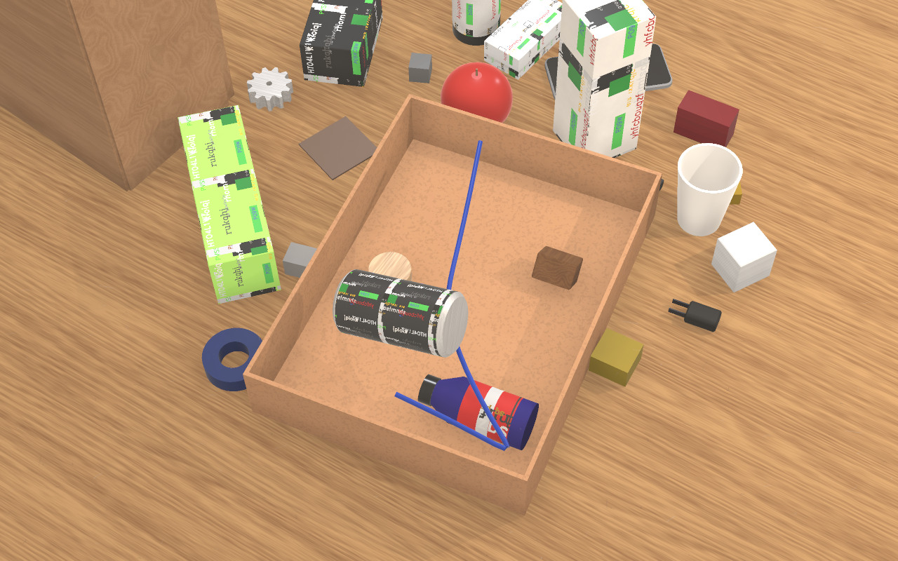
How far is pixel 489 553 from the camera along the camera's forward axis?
1356 millimetres

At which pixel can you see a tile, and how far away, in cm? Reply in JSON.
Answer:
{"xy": [339, 148], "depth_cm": 164.4}

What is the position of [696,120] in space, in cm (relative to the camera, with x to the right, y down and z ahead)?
(28.4, -18.4, 161.9)

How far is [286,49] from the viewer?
68.42 inches

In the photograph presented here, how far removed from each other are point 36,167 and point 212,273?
12.07 inches

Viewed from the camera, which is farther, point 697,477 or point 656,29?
point 656,29

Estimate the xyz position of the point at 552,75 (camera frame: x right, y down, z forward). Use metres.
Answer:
(0.125, -0.247, 1.697)

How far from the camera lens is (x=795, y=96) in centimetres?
168.4

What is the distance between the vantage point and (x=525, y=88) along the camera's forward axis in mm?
1696

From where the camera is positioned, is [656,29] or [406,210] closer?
[406,210]

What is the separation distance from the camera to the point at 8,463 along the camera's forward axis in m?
1.417

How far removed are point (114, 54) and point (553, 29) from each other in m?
0.539

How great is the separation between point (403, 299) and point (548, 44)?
0.494 metres

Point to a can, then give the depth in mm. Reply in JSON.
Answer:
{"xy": [400, 313], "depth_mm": 1367}

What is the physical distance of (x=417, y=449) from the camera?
1.357 meters

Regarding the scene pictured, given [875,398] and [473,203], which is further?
[473,203]

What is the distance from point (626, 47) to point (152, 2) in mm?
498

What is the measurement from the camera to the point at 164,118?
5.230 ft

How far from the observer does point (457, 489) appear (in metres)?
1.392
